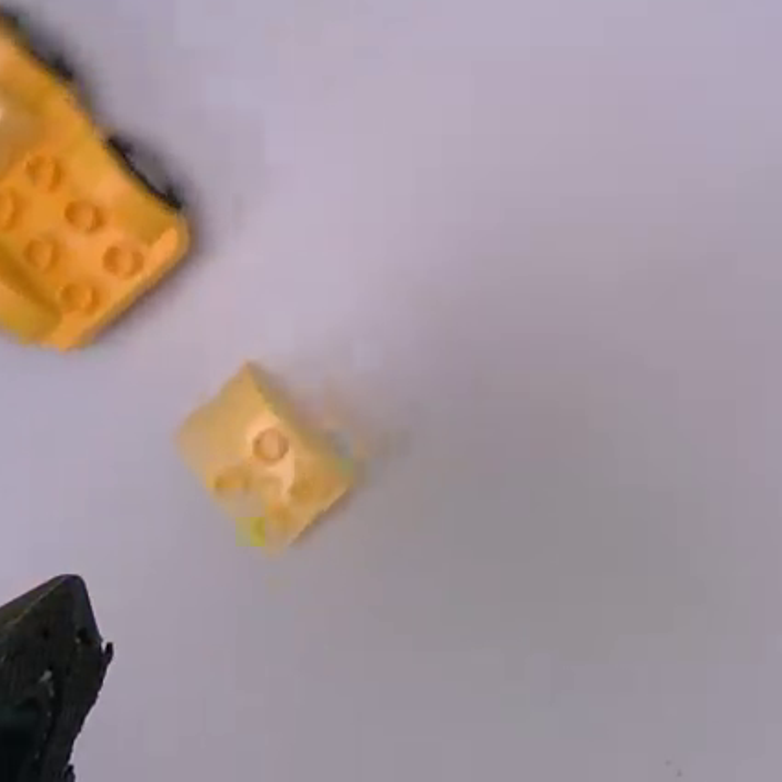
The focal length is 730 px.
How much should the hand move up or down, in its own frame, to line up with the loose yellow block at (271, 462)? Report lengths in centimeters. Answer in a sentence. The TCP, moving up or down in the gripper's frame to center on the loose yellow block at (271, 462), needs to go 4 centimeters down.
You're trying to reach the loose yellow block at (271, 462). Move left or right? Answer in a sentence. In the photo, the loose yellow block at (271, 462) is found to the left of the gripper.
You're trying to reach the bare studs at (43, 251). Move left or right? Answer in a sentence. In the photo, the bare studs at (43, 251) is found to the left of the gripper.
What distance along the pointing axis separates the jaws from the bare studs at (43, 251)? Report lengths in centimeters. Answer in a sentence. Along the gripper's pointing direction, the bare studs at (43, 251) lies ahead of the fingertips by 12 centimeters.
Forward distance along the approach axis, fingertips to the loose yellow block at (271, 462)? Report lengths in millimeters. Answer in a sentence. In the pointing direction, the distance still to close between the jaws and the loose yellow block at (271, 462) is 95 millimeters.
